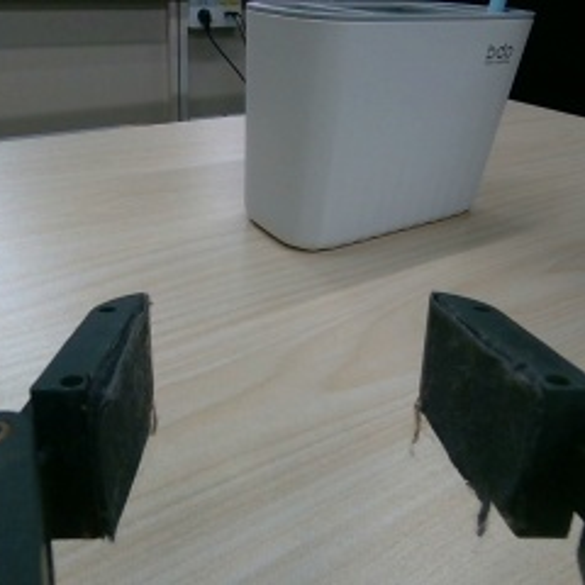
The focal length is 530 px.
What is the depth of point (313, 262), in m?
0.272
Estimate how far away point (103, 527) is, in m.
0.072
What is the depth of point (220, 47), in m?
1.598
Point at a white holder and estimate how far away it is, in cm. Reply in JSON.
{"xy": [376, 115], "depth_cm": 24.8}
